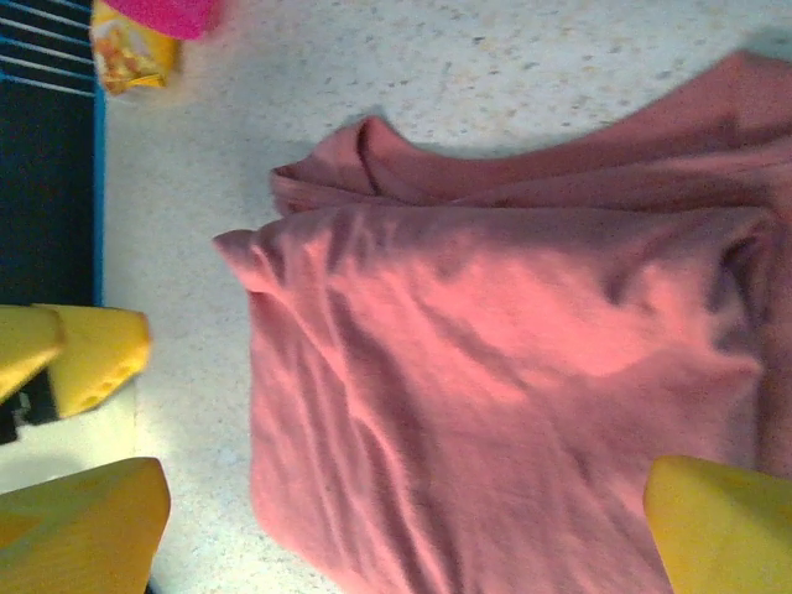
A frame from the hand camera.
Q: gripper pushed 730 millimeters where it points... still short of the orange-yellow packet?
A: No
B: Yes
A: A
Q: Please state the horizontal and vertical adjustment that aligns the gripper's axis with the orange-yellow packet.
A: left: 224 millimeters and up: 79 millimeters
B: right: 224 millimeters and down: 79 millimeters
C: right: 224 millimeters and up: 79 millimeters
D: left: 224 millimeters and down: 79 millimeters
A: A
